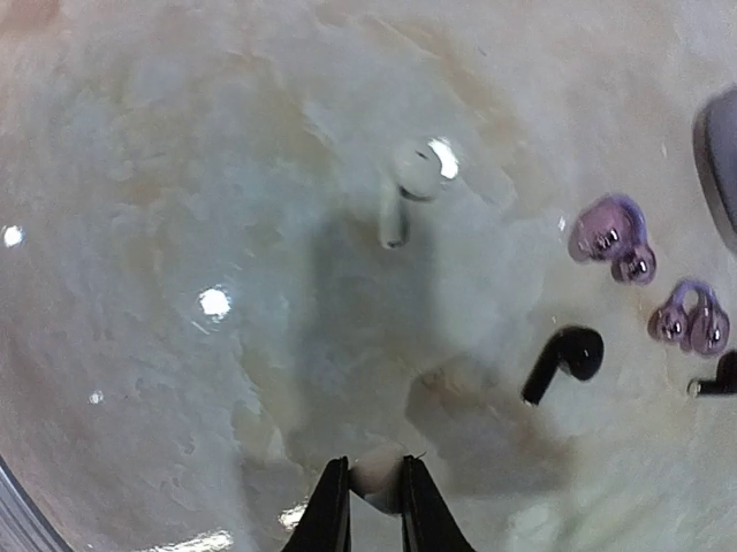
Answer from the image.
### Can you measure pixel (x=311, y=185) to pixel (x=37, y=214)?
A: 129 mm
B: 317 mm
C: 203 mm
A: 129 mm

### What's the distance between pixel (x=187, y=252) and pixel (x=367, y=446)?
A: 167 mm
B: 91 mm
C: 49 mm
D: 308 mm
B: 91 mm

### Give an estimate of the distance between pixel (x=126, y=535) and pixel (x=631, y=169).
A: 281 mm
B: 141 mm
A: 281 mm

